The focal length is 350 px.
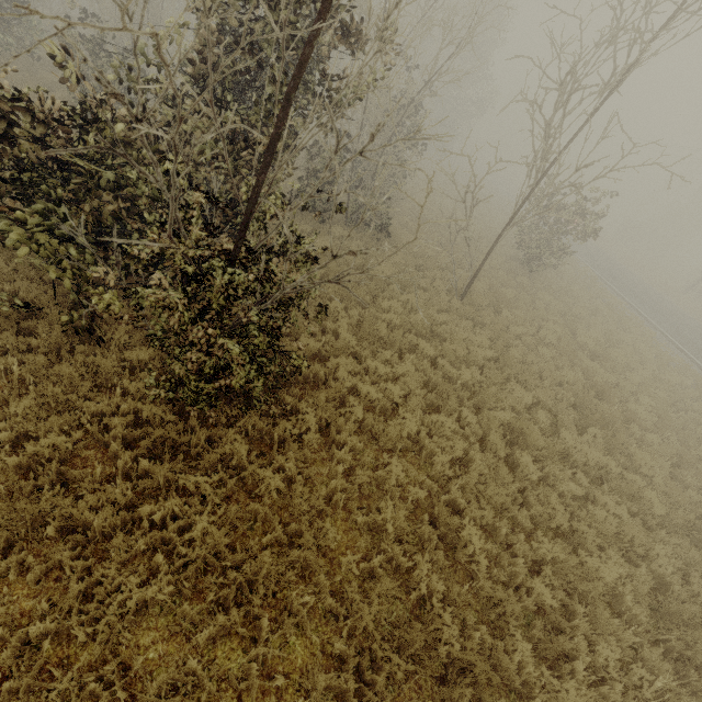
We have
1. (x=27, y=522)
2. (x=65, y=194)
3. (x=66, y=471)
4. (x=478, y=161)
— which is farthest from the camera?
(x=478, y=161)

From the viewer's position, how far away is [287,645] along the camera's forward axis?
4062mm

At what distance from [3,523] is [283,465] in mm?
3160

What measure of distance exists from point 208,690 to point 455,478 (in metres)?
4.86

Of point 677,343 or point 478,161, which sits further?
point 478,161

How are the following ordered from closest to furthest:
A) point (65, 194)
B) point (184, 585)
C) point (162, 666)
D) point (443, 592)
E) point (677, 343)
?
point (162, 666) < point (184, 585) < point (443, 592) < point (65, 194) < point (677, 343)

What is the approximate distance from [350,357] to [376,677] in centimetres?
546

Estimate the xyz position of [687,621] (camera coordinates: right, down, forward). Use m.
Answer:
(5.44, 4.38, 5.68)

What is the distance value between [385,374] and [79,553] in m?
6.04

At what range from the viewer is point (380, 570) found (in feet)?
15.8

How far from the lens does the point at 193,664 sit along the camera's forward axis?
3502 mm

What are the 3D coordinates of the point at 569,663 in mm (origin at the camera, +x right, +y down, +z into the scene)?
(2995, 4272, 4805)

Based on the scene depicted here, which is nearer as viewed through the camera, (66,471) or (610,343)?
(66,471)

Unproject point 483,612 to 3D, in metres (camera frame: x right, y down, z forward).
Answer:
(1.92, 3.80, 5.09)

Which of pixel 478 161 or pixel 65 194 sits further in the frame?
pixel 478 161

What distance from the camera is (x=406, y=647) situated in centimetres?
416

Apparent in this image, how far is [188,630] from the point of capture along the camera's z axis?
3871 millimetres

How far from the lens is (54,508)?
164 inches

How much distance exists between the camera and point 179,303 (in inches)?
139

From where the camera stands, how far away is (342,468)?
5711 mm

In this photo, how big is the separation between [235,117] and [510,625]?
8.32 metres
